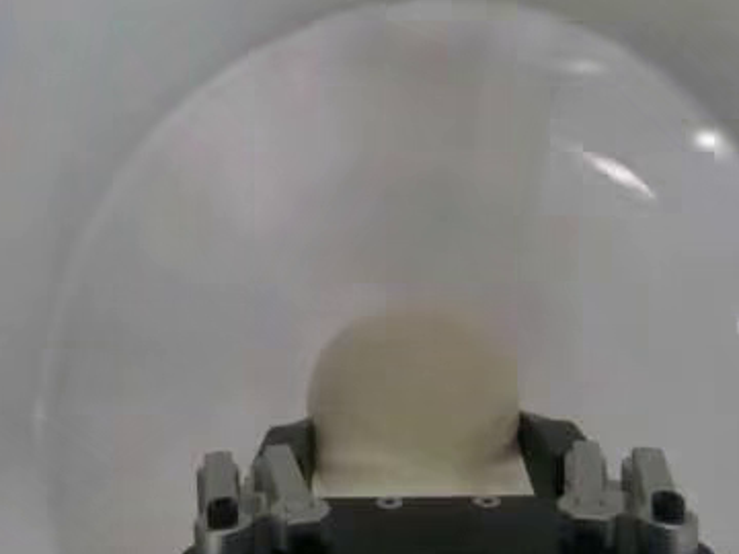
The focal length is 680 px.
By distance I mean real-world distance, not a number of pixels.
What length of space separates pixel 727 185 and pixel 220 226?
211mm

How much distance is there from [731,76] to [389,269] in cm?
18.3

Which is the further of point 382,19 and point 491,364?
point 382,19

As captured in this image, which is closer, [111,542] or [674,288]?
[111,542]

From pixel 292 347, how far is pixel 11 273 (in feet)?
0.356

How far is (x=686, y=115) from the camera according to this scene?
0.277 meters

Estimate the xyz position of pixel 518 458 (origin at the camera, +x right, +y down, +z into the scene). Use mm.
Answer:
(48, 59, 217)

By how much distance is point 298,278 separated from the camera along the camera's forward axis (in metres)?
0.266

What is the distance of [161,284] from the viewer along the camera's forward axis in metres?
0.250

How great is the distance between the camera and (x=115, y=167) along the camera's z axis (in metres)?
0.261

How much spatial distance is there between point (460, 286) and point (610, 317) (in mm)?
68

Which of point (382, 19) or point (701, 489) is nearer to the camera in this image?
point (382, 19)

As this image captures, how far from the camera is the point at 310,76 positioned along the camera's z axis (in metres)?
0.252

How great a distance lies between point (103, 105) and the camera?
261 millimetres

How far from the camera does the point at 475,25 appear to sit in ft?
0.850

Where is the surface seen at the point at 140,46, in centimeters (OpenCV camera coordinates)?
(-8.8, -8.9, 26.2)

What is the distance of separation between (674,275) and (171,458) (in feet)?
0.723

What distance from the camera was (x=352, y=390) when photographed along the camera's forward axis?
8.59 inches

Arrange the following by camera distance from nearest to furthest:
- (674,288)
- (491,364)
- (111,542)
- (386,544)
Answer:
(386,544) → (491,364) → (111,542) → (674,288)

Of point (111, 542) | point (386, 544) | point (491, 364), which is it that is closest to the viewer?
point (386, 544)

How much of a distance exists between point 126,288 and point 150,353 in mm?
26

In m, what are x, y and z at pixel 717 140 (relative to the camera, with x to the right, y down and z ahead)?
(0.147, -0.057, 0.279)

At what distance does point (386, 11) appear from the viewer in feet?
0.827
